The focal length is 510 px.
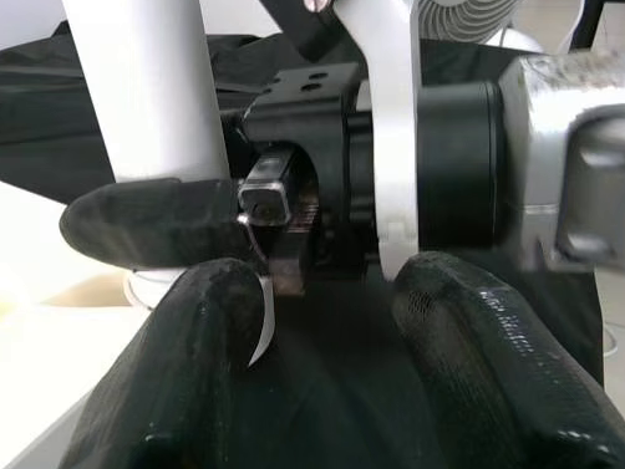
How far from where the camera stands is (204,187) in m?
0.133

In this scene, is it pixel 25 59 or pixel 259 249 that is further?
pixel 25 59

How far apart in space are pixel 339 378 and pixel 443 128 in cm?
9.7

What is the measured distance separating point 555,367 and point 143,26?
0.398 feet

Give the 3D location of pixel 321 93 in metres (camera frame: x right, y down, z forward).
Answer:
(0.002, -0.036, 0.132)

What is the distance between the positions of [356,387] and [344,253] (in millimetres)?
62

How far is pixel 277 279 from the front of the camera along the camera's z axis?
12.6 centimetres

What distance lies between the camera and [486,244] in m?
0.138

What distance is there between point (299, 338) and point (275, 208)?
8.8 cm

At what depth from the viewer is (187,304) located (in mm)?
74

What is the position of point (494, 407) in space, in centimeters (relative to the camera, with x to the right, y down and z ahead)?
(2.2, 2.1, 6.3)

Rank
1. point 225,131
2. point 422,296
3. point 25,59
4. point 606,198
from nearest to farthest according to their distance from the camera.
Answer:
point 422,296
point 606,198
point 225,131
point 25,59

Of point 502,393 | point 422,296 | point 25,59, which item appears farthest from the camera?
point 25,59

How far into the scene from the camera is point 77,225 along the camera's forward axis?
14.1 cm

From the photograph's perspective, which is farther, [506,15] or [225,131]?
[506,15]

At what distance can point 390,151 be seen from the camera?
12.4cm

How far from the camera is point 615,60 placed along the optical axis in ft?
0.395

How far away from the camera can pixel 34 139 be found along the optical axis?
36.3cm

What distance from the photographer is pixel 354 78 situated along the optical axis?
0.456 ft

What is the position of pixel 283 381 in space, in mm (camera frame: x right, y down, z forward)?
(-10, 52, 181)

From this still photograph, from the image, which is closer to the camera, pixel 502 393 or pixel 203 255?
pixel 502 393

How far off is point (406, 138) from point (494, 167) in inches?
0.88

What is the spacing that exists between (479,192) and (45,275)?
163 mm
